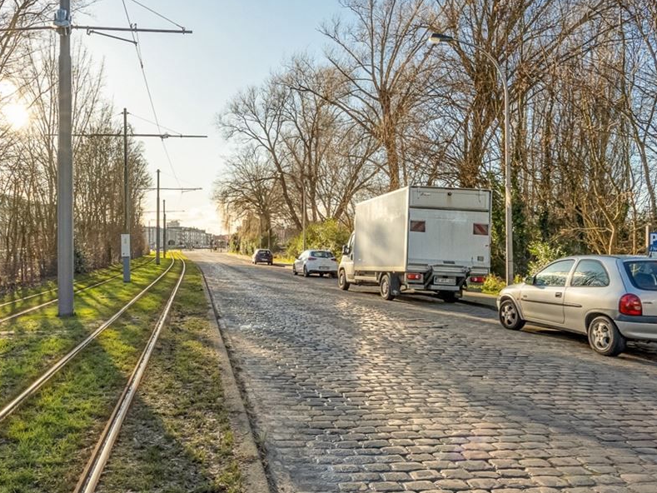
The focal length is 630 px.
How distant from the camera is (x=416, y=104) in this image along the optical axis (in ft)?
97.8

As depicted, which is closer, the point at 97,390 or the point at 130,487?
the point at 130,487

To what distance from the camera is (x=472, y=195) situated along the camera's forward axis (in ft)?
63.5

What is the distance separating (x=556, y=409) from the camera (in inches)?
282

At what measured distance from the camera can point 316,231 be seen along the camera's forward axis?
51.1 m

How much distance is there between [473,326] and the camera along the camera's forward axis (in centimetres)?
1426

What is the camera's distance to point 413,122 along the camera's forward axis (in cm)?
3001

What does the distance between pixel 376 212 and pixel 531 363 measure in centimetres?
1172

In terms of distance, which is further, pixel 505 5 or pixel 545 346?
pixel 505 5

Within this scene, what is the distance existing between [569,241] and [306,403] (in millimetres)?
19571

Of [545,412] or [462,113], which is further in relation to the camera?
[462,113]

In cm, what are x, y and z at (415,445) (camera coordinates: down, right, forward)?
(170, 69, 564)

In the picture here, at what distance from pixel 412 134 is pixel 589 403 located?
75.5 feet

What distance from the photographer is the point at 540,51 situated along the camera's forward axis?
2581 centimetres

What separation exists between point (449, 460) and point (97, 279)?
78.7 ft

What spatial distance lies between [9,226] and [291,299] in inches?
500

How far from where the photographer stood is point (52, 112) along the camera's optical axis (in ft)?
83.9

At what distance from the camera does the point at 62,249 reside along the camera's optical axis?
12.6 m

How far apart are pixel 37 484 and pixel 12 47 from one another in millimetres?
18482

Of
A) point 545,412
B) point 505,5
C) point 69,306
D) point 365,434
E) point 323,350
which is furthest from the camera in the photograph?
point 505,5

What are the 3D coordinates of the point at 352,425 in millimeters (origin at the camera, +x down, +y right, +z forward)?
(1715, 186, 6211)

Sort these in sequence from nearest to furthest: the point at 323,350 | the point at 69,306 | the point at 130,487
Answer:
the point at 130,487 → the point at 323,350 → the point at 69,306

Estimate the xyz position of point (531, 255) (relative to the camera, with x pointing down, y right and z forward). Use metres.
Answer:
(0.32, 7.18, 25.26)
